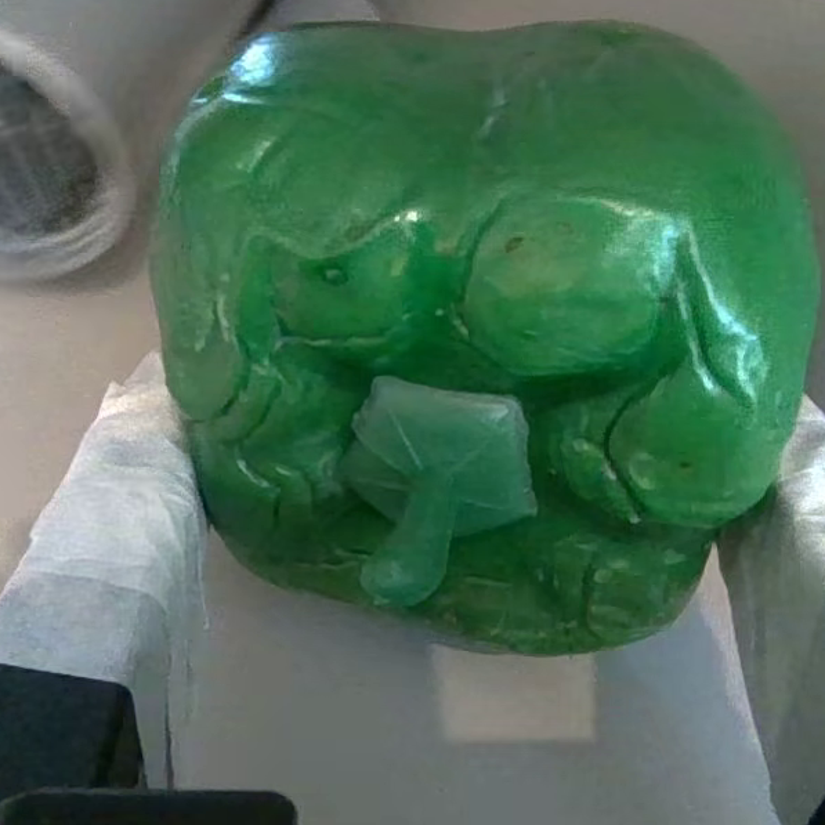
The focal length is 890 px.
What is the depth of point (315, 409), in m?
0.09
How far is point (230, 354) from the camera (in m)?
0.09
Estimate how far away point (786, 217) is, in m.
0.08
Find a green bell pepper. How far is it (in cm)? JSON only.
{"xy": [484, 315], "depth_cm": 7.9}
